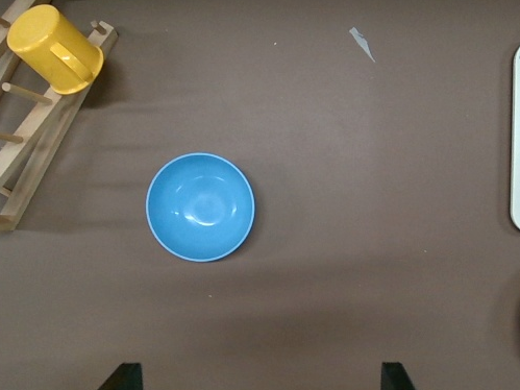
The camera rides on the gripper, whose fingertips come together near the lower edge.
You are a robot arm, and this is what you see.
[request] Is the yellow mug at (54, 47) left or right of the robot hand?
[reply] Hmm, left.
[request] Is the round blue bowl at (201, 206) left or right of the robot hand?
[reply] Hmm, left.
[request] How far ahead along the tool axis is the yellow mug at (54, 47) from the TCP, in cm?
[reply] About 28.1 cm.
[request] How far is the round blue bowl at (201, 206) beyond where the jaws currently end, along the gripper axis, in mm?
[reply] 377 mm from the fingertips.
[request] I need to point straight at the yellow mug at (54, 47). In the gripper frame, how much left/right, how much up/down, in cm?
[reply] It's 23.9 cm to the left and 22.0 cm up in the gripper's frame.
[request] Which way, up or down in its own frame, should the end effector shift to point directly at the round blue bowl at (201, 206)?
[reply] You'd move up.
